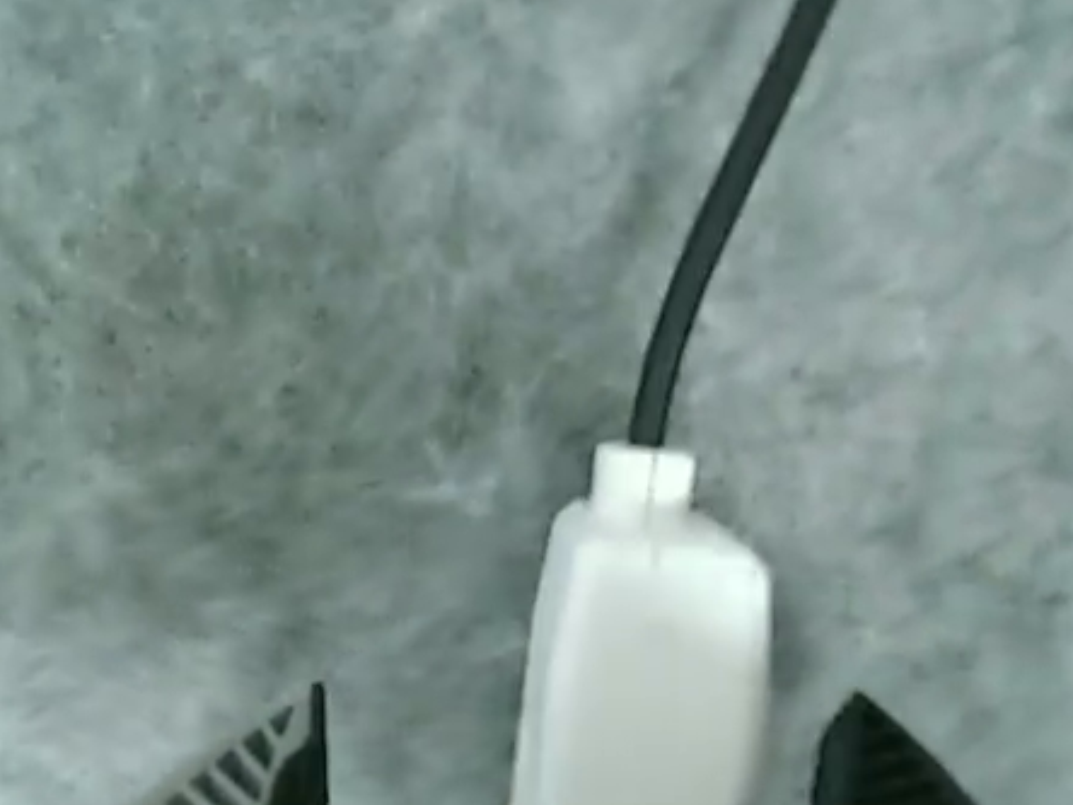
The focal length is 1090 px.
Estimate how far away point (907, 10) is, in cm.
9.0
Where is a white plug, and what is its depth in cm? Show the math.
Location: (648, 651)
Edge pixels: (522, 720), (760, 747)
Span in pixels = √((760 − 522)² + (747 − 720)²) = 240 px
True span ≈ 2.3 cm
Depth = focal length × true span ÷ span in pixels = 1090 × 2.3 ÷ 240 = 10.4 cm
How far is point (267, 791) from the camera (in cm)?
10.3
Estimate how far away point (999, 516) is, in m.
0.110
